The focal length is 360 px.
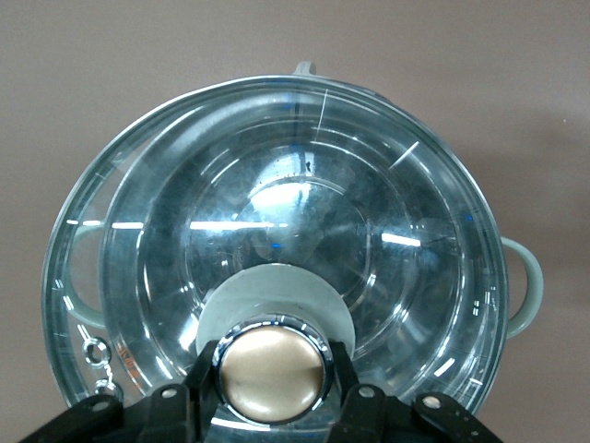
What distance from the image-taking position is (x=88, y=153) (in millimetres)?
333

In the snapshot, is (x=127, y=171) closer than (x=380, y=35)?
Yes

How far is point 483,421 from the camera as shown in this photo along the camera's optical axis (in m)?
0.370

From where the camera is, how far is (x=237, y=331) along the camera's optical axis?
5.14 inches

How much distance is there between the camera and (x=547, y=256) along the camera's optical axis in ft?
1.131

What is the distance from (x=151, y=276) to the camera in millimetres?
198

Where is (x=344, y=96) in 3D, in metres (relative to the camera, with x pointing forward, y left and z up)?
(0.171, -0.022, 0.062)

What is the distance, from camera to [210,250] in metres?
0.204

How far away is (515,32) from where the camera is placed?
31.6 cm

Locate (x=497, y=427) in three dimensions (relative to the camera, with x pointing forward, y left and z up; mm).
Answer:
(371, -209, -212)

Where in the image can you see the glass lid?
(276, 213)

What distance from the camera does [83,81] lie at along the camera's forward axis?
0.323 meters

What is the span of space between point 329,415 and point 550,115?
32.6 centimetres

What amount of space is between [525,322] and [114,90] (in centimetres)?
37.8

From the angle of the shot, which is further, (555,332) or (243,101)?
(555,332)

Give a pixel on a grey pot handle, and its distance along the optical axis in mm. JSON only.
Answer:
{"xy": [535, 286], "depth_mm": 224}

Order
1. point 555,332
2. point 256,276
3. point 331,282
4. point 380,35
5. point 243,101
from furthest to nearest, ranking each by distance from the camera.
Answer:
point 555,332 → point 380,35 → point 331,282 → point 243,101 → point 256,276

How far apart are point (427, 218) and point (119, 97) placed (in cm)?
29.2

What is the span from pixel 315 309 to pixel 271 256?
6.3cm
